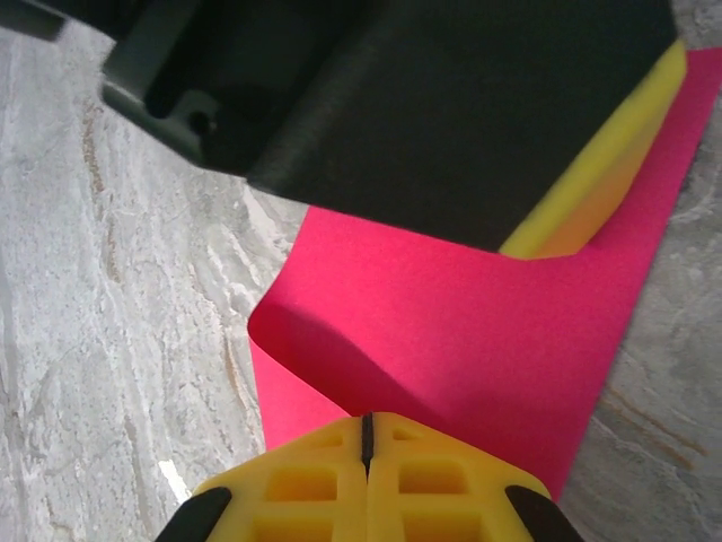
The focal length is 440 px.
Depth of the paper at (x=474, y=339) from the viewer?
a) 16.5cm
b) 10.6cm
b)
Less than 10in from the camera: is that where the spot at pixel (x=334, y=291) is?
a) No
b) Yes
b)
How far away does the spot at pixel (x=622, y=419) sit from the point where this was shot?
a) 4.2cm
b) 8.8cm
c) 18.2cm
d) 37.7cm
b)
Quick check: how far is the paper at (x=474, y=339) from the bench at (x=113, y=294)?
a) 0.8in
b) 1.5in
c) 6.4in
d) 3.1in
c)
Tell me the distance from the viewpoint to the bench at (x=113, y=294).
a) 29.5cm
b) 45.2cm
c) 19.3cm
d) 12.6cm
c)
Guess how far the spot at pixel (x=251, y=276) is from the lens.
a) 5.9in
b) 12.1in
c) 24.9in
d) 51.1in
a)
